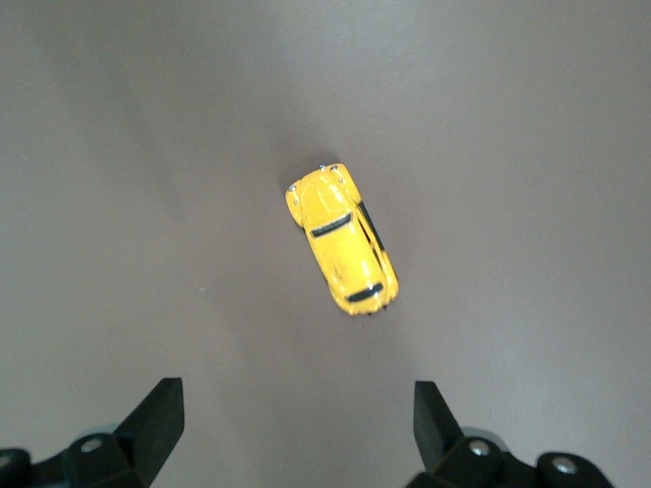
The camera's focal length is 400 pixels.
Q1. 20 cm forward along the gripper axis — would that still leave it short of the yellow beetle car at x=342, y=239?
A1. No.

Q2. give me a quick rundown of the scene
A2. A wrist or gripper camera is looking down at a plain grey surface with a single yellow toy car on it. Two black gripper fingers come in from the bottom left and bottom right, and they're not touching the car. Nothing else is on the surface.

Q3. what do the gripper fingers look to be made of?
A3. They look like black plastic or dark-coated metal, with shiny metal screws.

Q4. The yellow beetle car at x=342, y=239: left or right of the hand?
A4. Right.

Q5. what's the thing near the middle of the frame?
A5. It's a small yellow toy car, shaped like a Beetle.

